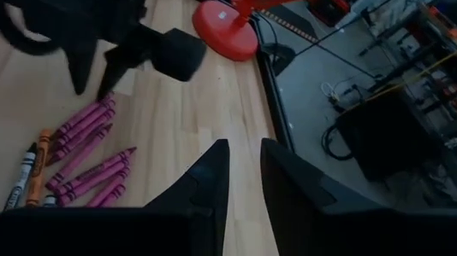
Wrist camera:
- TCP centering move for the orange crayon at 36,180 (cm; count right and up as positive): (-16.8, -9.0)
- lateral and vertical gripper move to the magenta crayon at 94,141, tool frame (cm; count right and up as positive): (-13.9, -8.2)
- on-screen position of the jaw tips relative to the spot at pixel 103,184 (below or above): above
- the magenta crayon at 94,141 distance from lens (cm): 28.7
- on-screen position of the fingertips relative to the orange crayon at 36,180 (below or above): above
